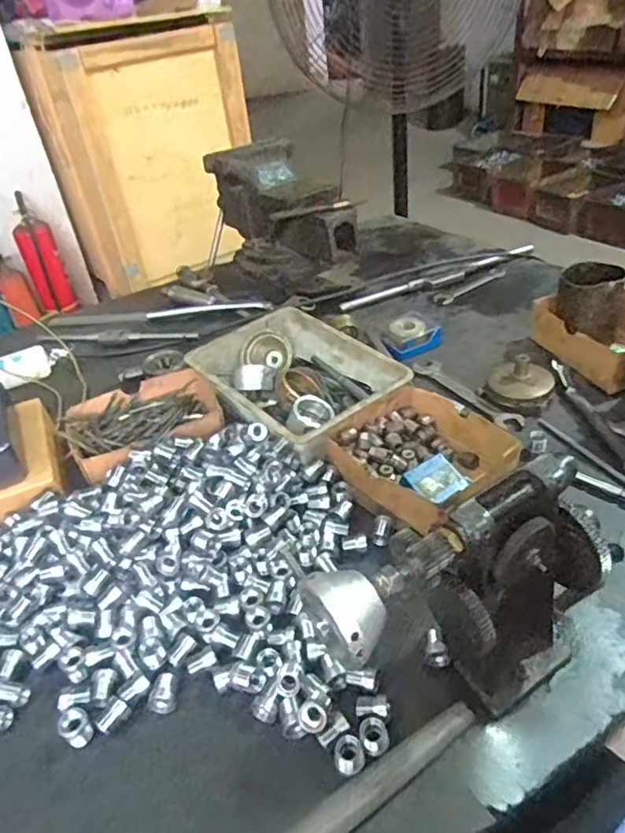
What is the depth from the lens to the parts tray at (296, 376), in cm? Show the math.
Edges: (185, 357), (411, 379)
True size parallel to the image plane ≈ 28.1 cm
Size in pixels = √((411 − 185)² + (379 − 357)²) = 227 px
Focal length ≈ 590 px
Distance from the camera = focal length × true size / size in pixels = 590 × 28.1 / 227 = 73.0 cm
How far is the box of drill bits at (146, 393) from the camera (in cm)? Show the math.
Edges: (69, 451), (214, 391)
True size parallel to the image plane ≈ 18.9 cm
Size in pixels = √((214 − 69)² + (451 − 391)²) = 157 px
Distance from the camera = focal length × true size / size in pixels = 590 × 18.9 / 157 = 71.0 cm
